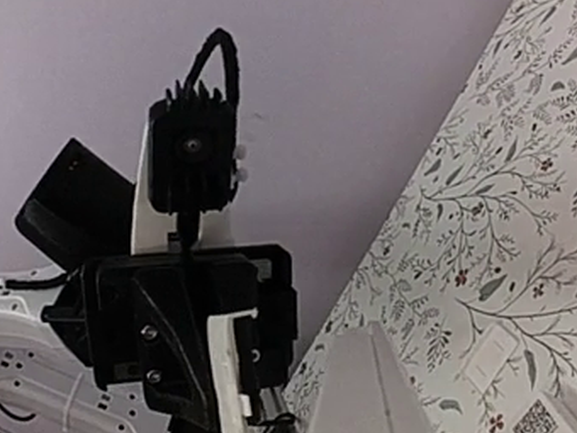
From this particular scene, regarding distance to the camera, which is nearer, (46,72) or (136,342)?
(136,342)

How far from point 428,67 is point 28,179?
549 millimetres

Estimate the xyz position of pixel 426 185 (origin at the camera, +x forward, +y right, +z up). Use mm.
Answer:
(670, 163, 36)

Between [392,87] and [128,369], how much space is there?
0.586 metres

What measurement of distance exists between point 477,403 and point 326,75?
0.476m

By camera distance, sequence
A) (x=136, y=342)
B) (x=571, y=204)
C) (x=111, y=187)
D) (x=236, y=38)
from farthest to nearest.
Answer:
(x=236, y=38), (x=571, y=204), (x=111, y=187), (x=136, y=342)

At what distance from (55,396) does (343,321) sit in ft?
1.124

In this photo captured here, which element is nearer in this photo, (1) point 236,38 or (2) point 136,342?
(2) point 136,342

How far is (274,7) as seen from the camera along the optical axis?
0.711m

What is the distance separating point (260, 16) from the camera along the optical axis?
27.95 inches

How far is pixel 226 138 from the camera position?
0.238m

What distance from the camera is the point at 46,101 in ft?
2.220

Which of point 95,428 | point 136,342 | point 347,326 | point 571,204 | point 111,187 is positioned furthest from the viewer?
point 347,326

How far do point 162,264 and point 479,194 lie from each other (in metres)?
0.384

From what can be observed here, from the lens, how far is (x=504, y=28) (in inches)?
27.10

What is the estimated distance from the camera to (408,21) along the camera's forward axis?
2.441ft

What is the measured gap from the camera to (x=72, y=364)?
52.0 centimetres

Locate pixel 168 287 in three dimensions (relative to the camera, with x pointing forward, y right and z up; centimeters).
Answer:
(23.7, -5.0, -3.0)

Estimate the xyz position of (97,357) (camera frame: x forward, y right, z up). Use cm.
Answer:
(26.3, -9.2, -6.7)

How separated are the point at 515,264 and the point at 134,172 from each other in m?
0.466

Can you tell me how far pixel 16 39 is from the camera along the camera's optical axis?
65.7 centimetres

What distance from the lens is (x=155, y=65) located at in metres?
0.695
